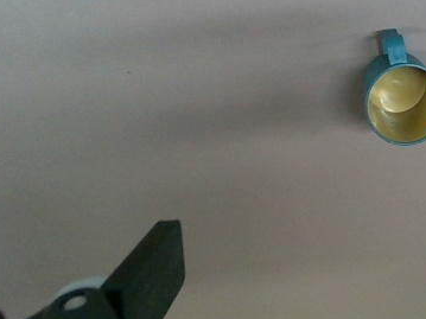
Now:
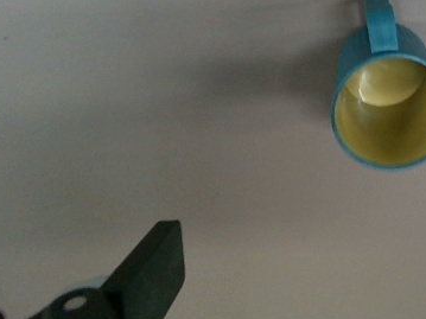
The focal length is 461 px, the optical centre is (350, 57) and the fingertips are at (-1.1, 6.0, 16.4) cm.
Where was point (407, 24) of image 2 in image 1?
[411, 52]
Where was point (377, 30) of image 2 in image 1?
[393, 50]
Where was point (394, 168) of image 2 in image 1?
[408, 144]
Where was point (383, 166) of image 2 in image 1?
[401, 142]
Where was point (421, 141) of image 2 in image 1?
out of view
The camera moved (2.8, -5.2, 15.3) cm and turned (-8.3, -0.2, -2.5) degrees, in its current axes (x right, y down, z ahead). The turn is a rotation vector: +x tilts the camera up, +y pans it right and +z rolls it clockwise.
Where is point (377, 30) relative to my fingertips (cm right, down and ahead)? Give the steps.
Same point in image 1: (393, 50)
Lens distortion: small
Corrected for the turn = (393, 50) rotated by (8.3, 0.2, 2.5) degrees = (397, -15)
Shift in y = -15 - 30 = -45 px
Pixels from centre = -15 - 57 = -72 px
Depth = (focal length * move down - pixels from centre * move ahead) / shift = (461 * (-5.2) - (-72) * 15.3) / (-45) = (-2397.2 - (-1101.6)) / (-45) = -1295.6 / (-45) = 28.8 cm
Right of the camera = (x - centre x) * depth / focal length = (377 - 350) * 28.8 / 461 = 1.7 cm
Down from the camera = (y - centre y) * depth / focal length = (30 - 57) * 28.8 / 461 = -1.7 cm
From the fingertips = (right, down, depth) - fingertips = (1.7, -1.7, 28.8) - (-1.1, 6.0, 16.4) = (2.8, -7.7, 12.4) cm
Between the fingers? no
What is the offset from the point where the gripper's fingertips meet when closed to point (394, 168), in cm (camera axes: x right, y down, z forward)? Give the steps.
Same point in image 1: (408, 144)
Lens distortion: small
Corrected for the turn = (408, 144) rotated by (8.3, 0.2, 2.5) degrees = (406, 79)
Shift in y = 79 - 168 = -89 px
Pixels from centre = 79 - 57 = 22 px
Depth = (focal length * move down - pixels from centre * move ahead) / shift = (461 * (-5.2) - 22 * 15.3) / (-89) = (-2397.2 - 336.6) / (-89) = -2733.8 / (-89) = 30.7 cm
Right of the camera = (x - centre x) * depth / focal length = (394 - 350) * 30.7 / 461 = 2.9 cm
Down from the camera = (y - centre y) * depth / focal length = (168 - 57) * 30.7 / 461 = 7.4 cm
From the fingertips = (right, down, depth) - fingertips = (2.9, 7.4, 30.7) - (-1.1, 6.0, 16.4) = (4.0, 1.4, 14.3) cm
Between the fingers? no
